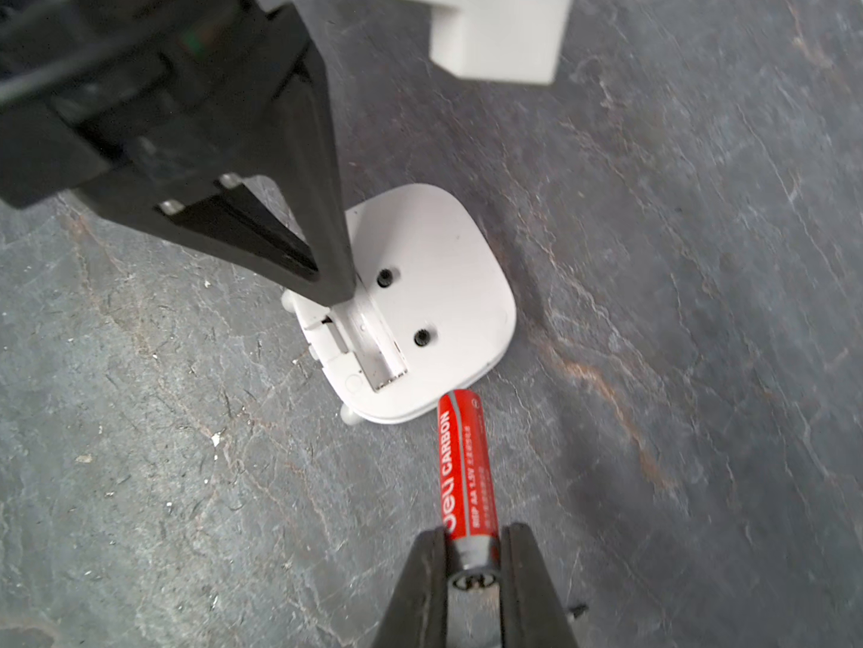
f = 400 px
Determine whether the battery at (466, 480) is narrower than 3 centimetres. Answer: yes
